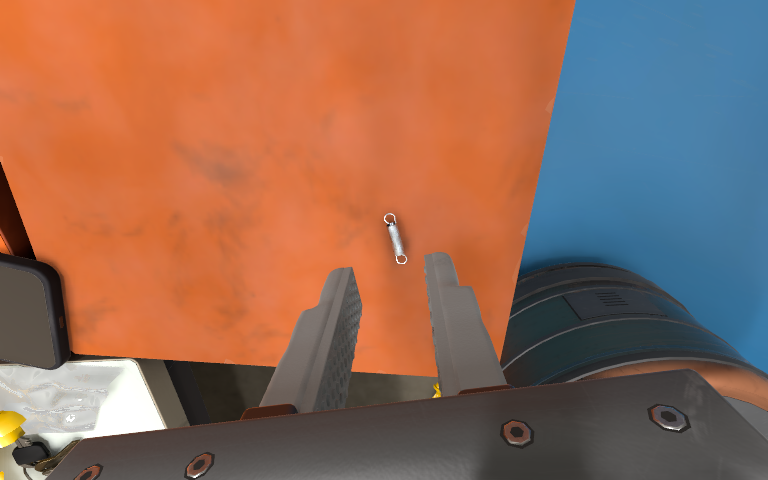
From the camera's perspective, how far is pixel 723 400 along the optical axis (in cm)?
5.2

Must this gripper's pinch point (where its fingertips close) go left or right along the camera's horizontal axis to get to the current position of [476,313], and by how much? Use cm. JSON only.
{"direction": "right", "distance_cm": 2.3}

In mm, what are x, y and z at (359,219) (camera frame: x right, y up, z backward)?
(-14, 12, -206)

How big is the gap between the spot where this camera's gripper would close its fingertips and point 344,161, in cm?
7.6

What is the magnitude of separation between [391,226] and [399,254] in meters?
0.02

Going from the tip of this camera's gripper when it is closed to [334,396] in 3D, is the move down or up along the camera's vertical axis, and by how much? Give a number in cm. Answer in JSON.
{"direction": "down", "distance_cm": 2.5}

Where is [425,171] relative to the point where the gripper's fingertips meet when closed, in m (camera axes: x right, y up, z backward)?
(0.019, 0.054, -0.042)

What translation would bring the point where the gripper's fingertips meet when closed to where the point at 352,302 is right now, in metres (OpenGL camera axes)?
(-0.015, -0.007, 0.013)

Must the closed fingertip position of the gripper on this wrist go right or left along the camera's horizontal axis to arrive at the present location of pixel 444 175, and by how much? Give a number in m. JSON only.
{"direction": "right", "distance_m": 0.029}

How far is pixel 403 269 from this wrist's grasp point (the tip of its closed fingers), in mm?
66

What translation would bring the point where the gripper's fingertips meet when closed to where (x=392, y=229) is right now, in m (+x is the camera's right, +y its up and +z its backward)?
(0.001, 0.023, -0.049)

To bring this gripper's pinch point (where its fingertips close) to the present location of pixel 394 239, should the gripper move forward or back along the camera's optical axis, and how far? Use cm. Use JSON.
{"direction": "forward", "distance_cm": 5.1}

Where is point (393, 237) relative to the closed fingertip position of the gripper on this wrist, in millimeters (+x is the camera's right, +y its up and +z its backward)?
(2, 19, -51)

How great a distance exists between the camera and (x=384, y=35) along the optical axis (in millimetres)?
170

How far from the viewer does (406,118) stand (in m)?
0.18

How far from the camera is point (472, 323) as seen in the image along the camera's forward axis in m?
0.10

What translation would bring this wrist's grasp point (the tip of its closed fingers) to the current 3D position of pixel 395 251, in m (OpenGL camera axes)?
(0.003, 0.011, -0.055)

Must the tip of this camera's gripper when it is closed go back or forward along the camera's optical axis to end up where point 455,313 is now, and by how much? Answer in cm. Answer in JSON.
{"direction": "back", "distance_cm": 4.8}
